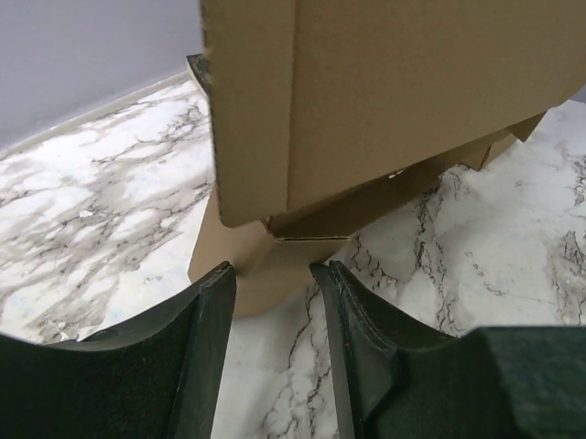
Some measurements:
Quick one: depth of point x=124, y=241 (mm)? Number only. 281
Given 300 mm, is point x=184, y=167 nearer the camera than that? No.
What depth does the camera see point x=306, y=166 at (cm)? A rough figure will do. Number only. 10
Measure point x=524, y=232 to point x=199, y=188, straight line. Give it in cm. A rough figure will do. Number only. 28
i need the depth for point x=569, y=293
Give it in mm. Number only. 252
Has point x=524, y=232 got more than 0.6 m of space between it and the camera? No.
